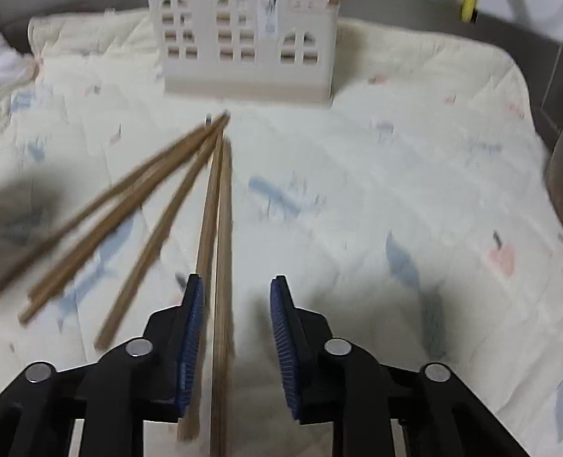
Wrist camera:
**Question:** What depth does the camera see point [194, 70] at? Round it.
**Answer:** Maybe 0.32 m.

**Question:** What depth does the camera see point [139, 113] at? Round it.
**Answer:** Maybe 0.32 m.

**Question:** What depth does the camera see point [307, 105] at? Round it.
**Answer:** Maybe 0.33 m.

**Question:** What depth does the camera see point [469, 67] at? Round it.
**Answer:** Maybe 0.37 m.

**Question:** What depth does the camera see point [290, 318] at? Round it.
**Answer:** Maybe 0.10 m.

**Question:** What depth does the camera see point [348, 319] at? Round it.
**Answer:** Maybe 0.18 m.

